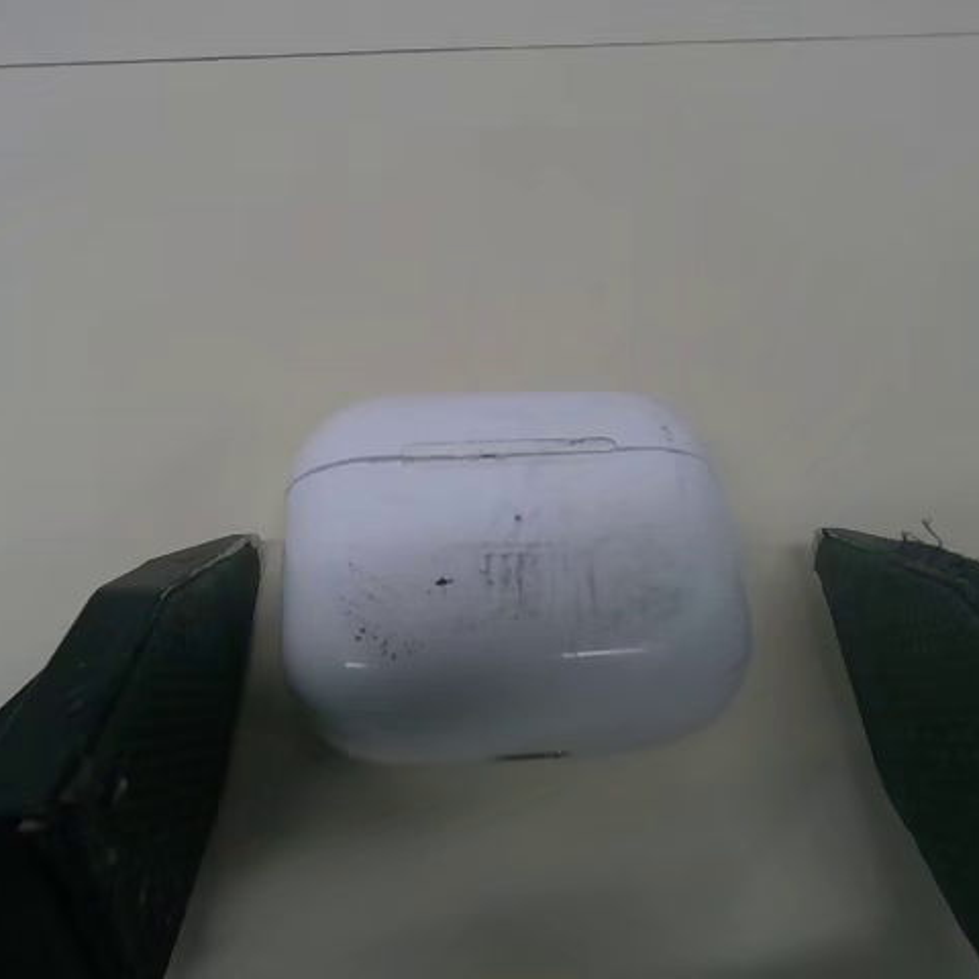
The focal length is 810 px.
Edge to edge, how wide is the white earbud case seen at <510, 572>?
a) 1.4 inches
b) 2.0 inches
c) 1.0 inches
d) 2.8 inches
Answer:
b) 2.0 inches
